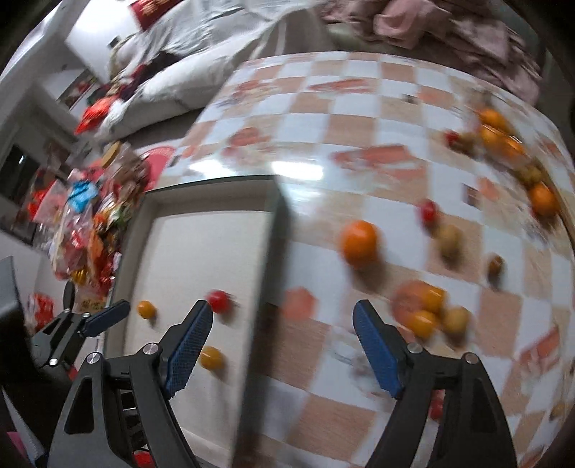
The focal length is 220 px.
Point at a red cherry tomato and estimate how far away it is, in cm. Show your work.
Location: (220, 302)
Edges: (212, 290), (226, 312)
Size in pixels = √((226 - 212)² + (312 - 290)²) = 26 px
Actual size ≈ 2.3 cm
Depth = focal length × actual size / size in pixels = 220 × 2.3 / 26 = 19.5 cm
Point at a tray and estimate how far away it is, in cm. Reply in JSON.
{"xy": [196, 238], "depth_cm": 24.8}
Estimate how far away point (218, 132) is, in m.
0.32
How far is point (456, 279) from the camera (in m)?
0.15
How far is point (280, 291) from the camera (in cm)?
19.9
